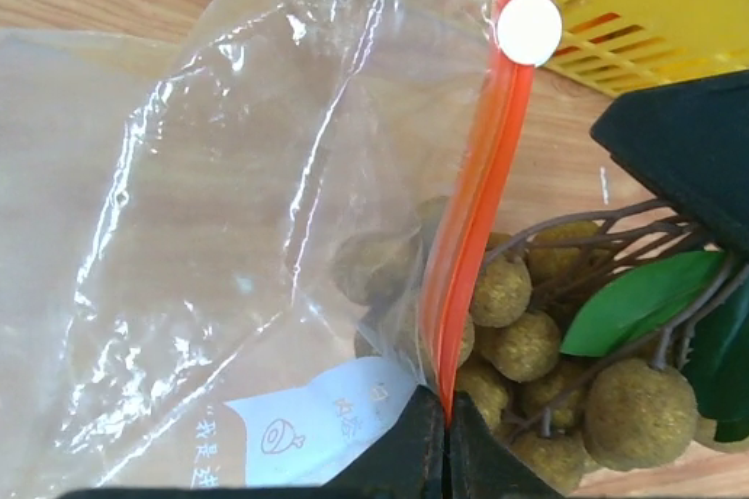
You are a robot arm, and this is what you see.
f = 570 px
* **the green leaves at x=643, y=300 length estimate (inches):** 1.6
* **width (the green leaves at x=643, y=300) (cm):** 1.6
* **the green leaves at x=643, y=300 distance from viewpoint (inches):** 5.3
